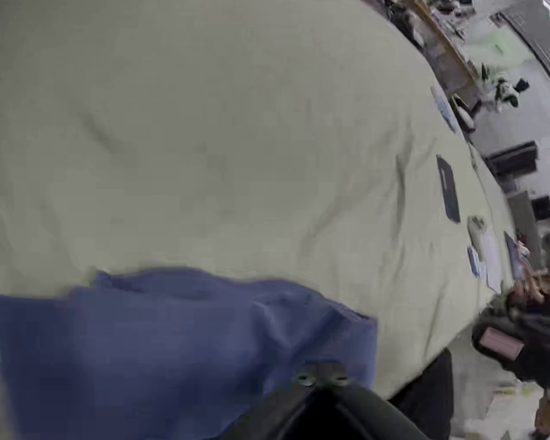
From the camera's viewpoint, the closer of the spot at (316,301) and the spot at (392,145) is the spot at (316,301).
The range from the camera to the spot at (380,132) is 0.38m.
The spot at (104,309) sits 0.13m from the camera.
The additional distance from the camera to the spot at (437,232), beyond the spot at (153,83), is 0.21m.
The camera depth at the spot at (367,250) is 0.28m.
